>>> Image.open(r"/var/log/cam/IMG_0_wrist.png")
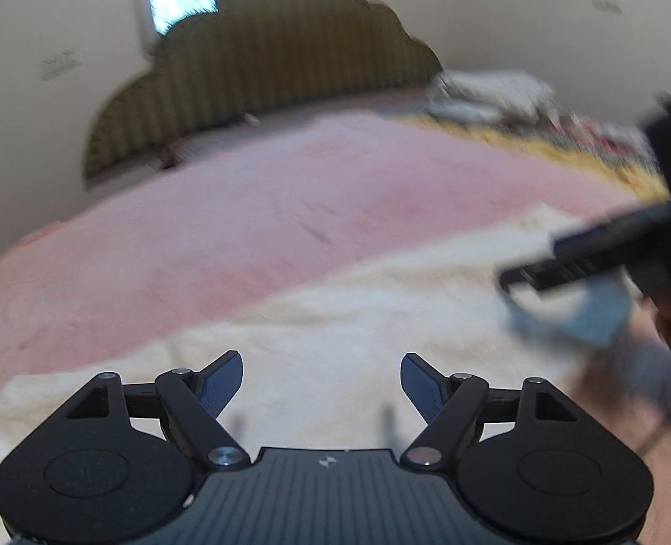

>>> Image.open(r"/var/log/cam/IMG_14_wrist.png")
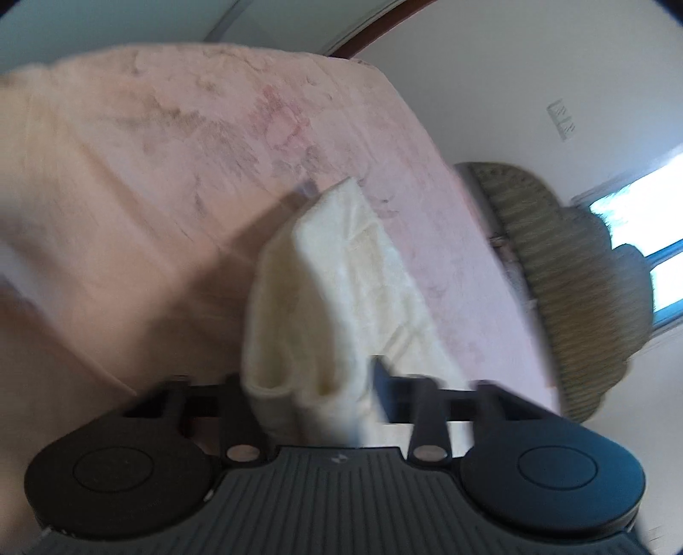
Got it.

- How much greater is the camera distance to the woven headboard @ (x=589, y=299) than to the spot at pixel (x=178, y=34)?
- 89.4 cm more distance.
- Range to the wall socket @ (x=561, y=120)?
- 103.3 cm, roughly.
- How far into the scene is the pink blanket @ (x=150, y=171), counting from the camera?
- Roughly 13.0 cm.
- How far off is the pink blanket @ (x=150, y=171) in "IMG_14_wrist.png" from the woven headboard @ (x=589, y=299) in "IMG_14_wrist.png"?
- Estimated: 192.8 cm.
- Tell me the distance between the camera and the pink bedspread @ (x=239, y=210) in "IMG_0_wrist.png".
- Approximately 44.4 cm.
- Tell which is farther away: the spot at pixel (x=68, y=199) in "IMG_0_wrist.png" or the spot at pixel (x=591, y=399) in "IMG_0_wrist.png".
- The spot at pixel (x=68, y=199) in "IMG_0_wrist.png".
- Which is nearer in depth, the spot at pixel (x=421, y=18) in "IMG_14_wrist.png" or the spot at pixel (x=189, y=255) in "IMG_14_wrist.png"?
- Looks like the spot at pixel (x=189, y=255) in "IMG_14_wrist.png".
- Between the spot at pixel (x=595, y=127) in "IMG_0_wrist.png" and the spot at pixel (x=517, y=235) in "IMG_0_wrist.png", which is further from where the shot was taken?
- The spot at pixel (x=595, y=127) in "IMG_0_wrist.png" lies farther out.
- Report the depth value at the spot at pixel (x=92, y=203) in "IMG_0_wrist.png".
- It's about 119.2 cm away.
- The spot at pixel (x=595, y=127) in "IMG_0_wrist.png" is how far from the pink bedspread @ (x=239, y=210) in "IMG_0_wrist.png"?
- I get 117.5 cm.
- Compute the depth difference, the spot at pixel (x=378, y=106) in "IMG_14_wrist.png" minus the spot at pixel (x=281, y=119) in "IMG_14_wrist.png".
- The spot at pixel (x=378, y=106) in "IMG_14_wrist.png" sits 20.0 cm further back.
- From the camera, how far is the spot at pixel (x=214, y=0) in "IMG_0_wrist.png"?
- Roughly 107.3 cm.
